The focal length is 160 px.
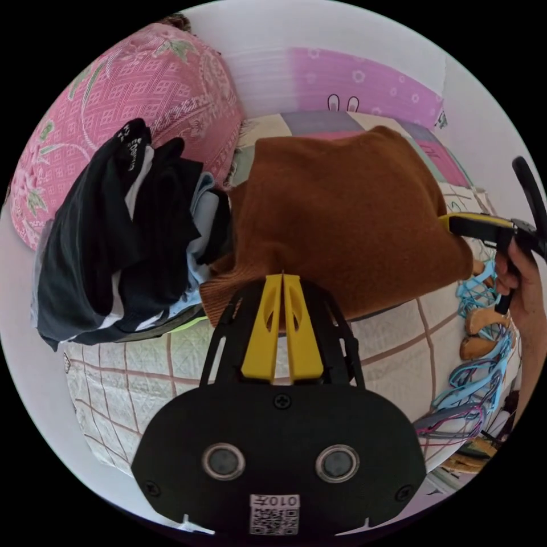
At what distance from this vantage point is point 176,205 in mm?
132

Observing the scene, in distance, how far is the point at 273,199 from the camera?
18.7 centimetres

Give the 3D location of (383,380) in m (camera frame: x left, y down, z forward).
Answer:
(-0.228, 0.219, 0.253)

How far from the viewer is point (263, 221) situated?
0.184 meters

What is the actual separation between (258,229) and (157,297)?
128mm

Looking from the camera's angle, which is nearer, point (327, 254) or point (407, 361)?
point (327, 254)

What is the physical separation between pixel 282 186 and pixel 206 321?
1.020ft

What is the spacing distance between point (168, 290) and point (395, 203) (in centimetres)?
26.6

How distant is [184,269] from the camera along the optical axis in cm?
13.6

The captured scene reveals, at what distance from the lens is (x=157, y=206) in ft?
0.365

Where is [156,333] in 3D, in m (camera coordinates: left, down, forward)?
(0.237, 0.109, 0.251)

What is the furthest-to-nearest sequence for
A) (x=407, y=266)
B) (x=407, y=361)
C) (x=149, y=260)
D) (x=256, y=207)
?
(x=407, y=361) → (x=256, y=207) → (x=407, y=266) → (x=149, y=260)

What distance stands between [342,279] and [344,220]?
6.7 cm

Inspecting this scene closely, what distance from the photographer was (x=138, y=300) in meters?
0.098

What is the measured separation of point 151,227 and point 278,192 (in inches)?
5.94

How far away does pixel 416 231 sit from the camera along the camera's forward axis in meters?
0.144

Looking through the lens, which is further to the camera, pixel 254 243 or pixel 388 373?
pixel 388 373

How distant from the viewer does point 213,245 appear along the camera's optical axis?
245 millimetres

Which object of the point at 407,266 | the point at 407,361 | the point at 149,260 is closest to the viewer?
the point at 149,260

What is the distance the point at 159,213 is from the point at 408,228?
0.265 meters

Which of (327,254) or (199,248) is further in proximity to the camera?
(199,248)

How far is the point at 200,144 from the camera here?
30.0cm

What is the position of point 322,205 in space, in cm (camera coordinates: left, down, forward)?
(-5.4, -8.5, 17.2)
